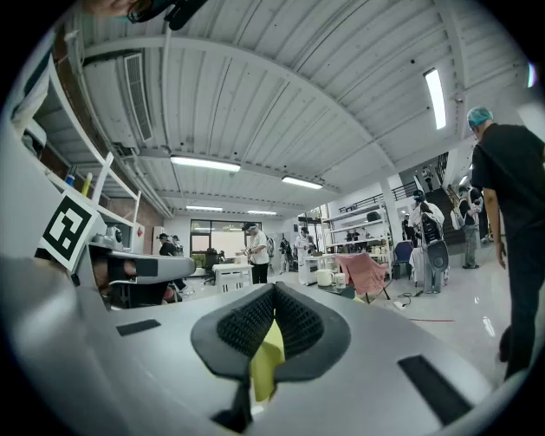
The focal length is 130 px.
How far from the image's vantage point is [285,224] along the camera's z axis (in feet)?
20.854

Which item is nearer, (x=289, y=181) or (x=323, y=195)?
(x=289, y=181)

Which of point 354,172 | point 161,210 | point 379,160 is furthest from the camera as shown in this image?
point 161,210

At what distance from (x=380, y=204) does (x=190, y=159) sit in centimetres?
418.0

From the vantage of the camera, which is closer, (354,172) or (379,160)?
(379,160)

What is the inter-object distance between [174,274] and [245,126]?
2366mm

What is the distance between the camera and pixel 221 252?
5.100m

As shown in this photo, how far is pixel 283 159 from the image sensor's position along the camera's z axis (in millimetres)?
2759

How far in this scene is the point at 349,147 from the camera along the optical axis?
2.382 meters

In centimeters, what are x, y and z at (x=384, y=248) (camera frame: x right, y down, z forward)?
(272.1, 73.5, 257.3)

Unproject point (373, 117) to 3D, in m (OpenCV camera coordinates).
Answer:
(1.723, -1.729, 1.574)

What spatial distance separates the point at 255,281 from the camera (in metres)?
2.541

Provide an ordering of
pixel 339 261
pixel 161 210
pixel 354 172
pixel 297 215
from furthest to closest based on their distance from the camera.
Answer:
pixel 297 215 → pixel 161 210 → pixel 354 172 → pixel 339 261

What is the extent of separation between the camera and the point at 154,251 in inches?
134.90

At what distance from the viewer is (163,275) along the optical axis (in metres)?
0.111

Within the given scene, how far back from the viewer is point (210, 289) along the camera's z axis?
3.382 meters

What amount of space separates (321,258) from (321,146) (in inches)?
99.27

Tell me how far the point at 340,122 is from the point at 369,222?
100.67 inches

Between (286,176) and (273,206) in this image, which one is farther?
(273,206)

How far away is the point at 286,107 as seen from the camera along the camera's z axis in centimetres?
158.0

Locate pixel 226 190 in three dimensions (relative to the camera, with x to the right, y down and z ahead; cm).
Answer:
(-143.3, -86.6, 393.4)

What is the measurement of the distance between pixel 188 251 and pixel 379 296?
6.186 m

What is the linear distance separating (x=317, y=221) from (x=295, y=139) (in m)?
4.402
